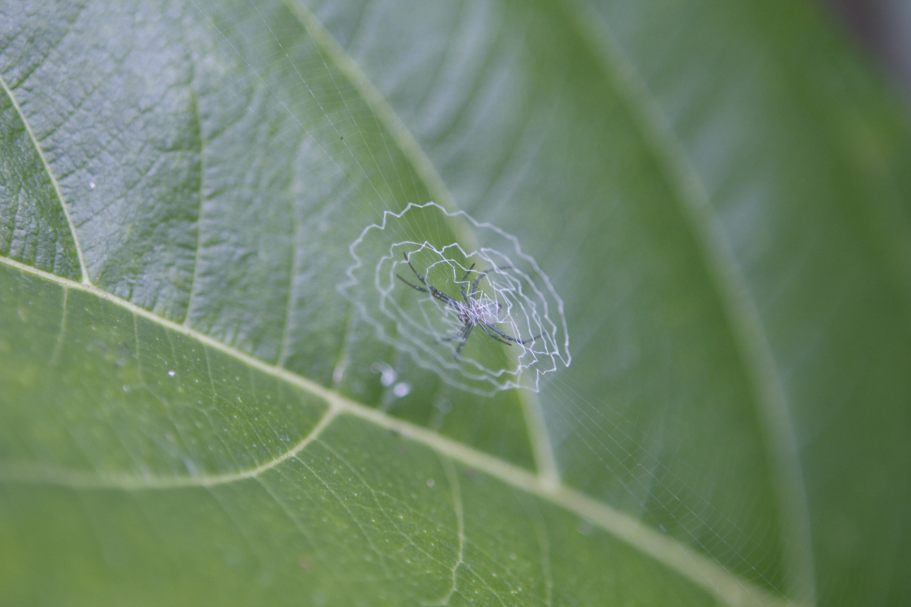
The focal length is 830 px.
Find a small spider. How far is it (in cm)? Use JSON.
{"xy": [468, 308], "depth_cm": 6.6}
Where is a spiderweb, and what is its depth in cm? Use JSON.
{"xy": [466, 306], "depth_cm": 6.6}
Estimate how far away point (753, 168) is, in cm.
7.8
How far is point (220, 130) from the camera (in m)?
0.056
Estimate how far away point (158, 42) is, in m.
0.055
